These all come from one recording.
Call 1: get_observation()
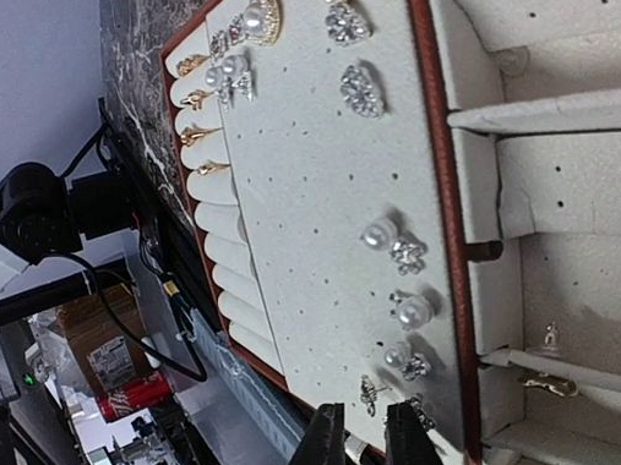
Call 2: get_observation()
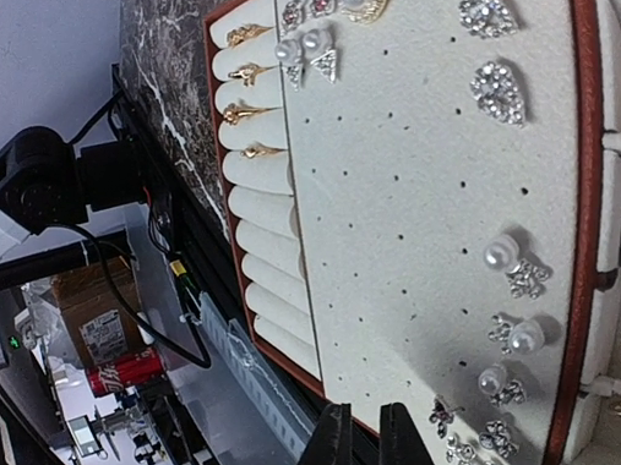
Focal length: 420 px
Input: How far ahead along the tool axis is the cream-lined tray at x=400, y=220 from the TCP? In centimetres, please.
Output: 2.5 cm
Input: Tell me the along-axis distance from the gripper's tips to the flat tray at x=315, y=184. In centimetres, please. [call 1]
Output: 3.4 cm
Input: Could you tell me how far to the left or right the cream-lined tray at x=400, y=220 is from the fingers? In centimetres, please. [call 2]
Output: right 0.8 cm
